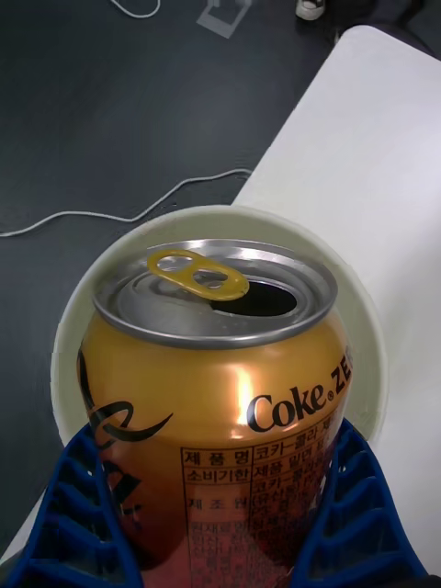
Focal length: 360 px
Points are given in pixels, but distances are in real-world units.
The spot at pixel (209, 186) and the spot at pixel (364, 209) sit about 0.918 m from each other.
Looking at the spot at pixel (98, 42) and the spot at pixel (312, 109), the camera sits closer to the spot at pixel (312, 109).
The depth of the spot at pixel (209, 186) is 1.345 m.
